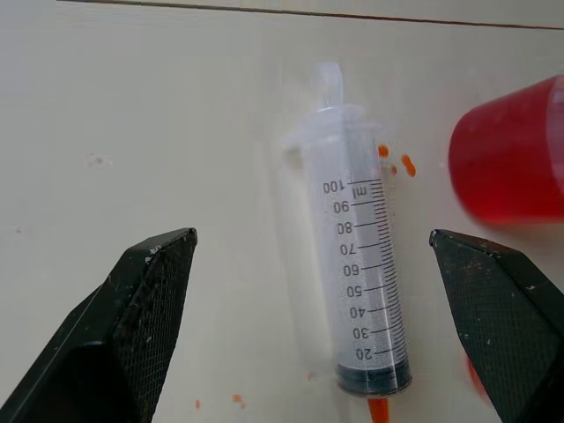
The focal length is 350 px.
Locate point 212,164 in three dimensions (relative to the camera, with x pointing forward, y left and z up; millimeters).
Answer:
(164, 31, 23)

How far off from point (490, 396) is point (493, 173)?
165mm

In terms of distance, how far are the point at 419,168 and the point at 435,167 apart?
0.017 meters

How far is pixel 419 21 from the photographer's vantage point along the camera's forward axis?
0.804 ft

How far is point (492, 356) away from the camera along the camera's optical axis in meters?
0.073

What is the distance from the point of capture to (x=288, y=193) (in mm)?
181

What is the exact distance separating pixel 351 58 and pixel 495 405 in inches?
7.58

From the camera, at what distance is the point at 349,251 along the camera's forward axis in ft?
0.547

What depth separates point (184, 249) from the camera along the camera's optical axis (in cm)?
9.2

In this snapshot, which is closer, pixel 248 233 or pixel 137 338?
pixel 137 338

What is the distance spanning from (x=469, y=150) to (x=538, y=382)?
186mm

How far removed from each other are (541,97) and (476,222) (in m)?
0.093

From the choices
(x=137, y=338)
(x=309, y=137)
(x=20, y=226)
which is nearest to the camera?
(x=137, y=338)

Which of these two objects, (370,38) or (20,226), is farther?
(370,38)

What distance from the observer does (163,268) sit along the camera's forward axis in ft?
0.249

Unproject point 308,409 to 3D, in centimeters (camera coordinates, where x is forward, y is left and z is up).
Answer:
(17.6, -1.5, -10.0)

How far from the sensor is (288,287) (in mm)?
177

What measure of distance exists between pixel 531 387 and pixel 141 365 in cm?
7.1

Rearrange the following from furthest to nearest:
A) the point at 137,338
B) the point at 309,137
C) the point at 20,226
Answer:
the point at 309,137 → the point at 20,226 → the point at 137,338

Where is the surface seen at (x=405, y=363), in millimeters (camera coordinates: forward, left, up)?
(171, -63, -75)

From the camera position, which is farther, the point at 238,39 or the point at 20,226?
the point at 238,39

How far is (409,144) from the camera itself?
0.226 meters

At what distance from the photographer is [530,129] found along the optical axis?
0.600ft
